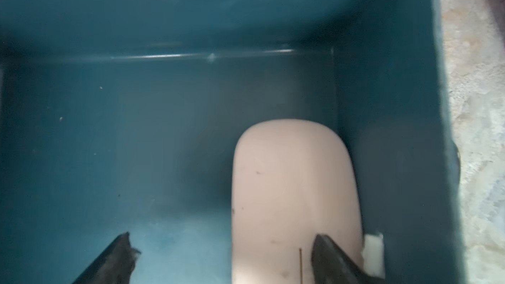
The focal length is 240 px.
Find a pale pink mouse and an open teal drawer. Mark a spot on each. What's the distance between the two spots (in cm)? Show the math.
Pale pink mouse: at (293, 194), depth ≈ 11.0 cm
Open teal drawer: at (159, 9), depth ≈ 9.7 cm
Difference across the image ≈ 9.4 cm
Depth difference = 11.0 - 9.7 = 1.3 cm
Total distance = sqrt(difference across the image^2 + depth difference^2) = sqrt(9.4^2 + 1.3^2) = 9.5 cm
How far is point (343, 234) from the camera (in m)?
0.11
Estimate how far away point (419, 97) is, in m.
0.07
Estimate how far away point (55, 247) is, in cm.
12.9
